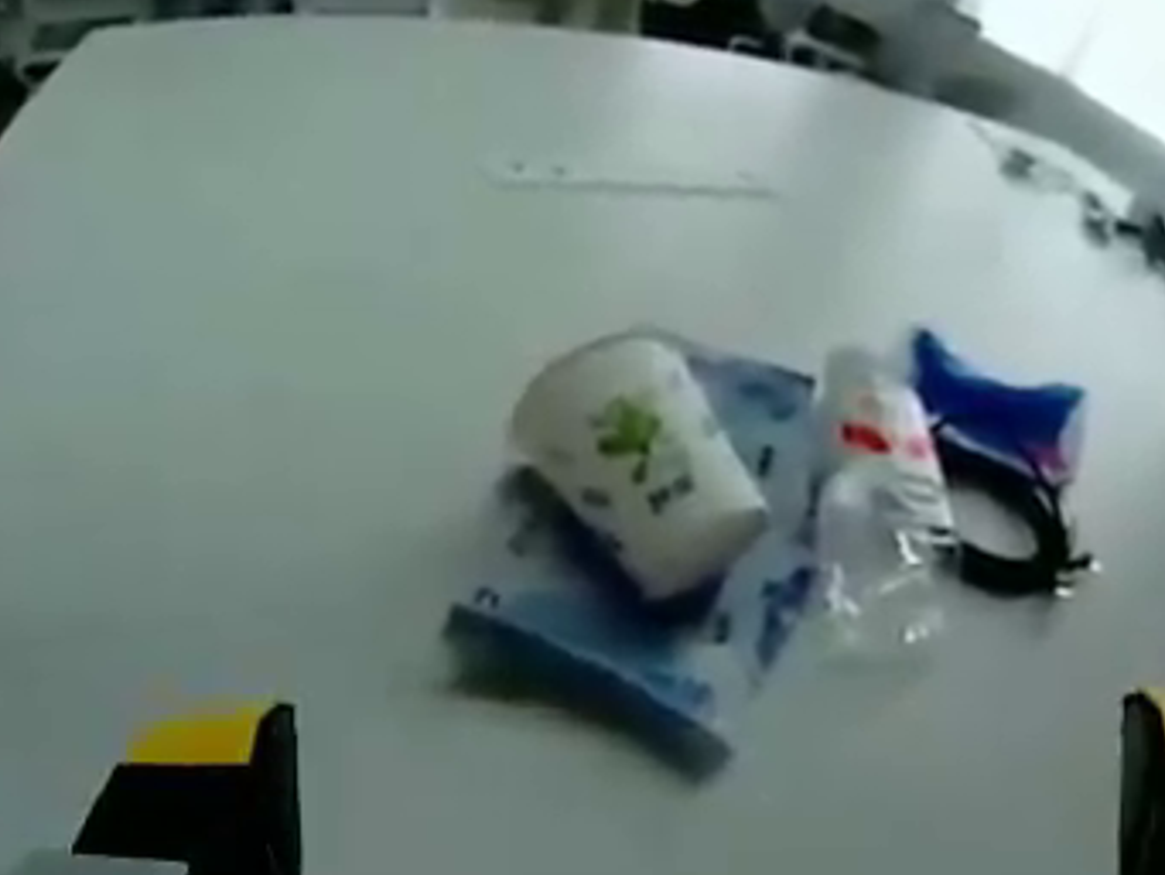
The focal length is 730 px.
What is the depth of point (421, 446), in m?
0.301
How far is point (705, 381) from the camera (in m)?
0.369
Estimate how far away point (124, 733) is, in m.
0.160
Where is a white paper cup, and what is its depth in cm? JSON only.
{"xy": [613, 422], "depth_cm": 24.5}
